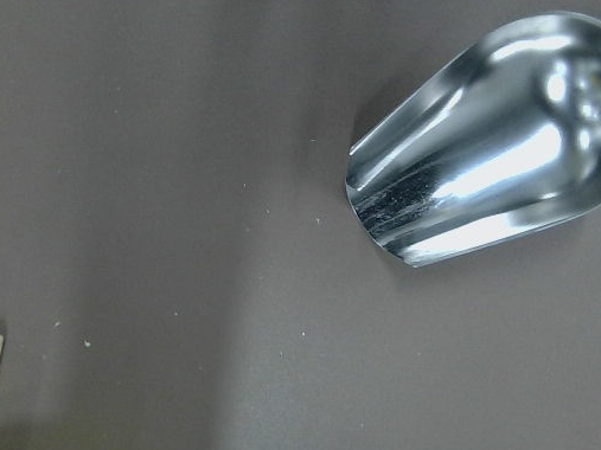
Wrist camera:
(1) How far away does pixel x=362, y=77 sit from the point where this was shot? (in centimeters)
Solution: 28.9cm
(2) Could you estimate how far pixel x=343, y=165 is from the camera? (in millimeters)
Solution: 293mm
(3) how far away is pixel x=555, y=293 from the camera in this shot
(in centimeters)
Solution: 29.4cm
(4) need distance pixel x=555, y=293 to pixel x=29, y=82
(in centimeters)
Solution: 30.4cm
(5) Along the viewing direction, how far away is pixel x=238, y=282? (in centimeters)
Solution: 30.0cm
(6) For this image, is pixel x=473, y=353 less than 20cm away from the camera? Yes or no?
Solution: No
